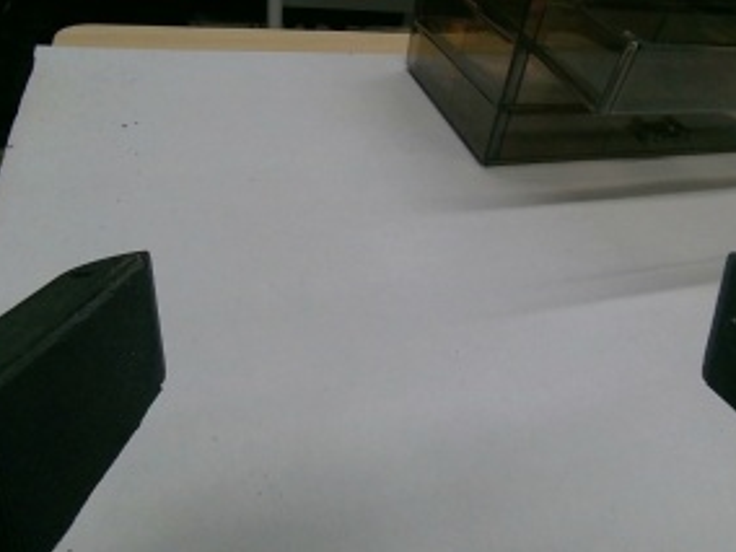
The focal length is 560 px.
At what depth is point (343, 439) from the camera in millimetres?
181

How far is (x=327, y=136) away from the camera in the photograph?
319mm

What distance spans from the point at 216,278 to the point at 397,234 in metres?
0.084

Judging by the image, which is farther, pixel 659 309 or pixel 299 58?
pixel 299 58

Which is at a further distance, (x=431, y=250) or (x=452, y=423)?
(x=431, y=250)

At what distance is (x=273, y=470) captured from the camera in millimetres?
170

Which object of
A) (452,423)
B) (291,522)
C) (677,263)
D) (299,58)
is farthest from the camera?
(299,58)

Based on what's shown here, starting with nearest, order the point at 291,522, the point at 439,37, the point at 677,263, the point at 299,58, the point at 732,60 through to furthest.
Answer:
1. the point at 291,522
2. the point at 732,60
3. the point at 677,263
4. the point at 439,37
5. the point at 299,58

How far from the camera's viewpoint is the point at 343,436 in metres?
0.182

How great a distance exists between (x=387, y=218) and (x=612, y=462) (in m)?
0.143

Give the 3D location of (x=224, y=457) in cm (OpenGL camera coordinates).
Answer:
(-4.3, -5.4, -17.2)

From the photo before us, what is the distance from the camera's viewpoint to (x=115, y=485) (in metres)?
0.162

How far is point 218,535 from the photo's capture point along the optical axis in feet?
0.510

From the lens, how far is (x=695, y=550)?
0.166 meters

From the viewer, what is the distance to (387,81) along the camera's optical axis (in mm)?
382

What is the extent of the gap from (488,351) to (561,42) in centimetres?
14.8

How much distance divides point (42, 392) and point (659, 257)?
0.277m

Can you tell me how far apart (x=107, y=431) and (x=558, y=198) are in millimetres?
271

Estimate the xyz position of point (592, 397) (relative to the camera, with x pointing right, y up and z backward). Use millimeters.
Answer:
(83, -45, -204)

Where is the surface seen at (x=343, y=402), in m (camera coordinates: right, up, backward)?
(-0.008, -0.043, -0.191)

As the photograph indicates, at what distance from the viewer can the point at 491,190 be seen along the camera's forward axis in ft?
0.982

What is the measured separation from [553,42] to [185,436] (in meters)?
0.228
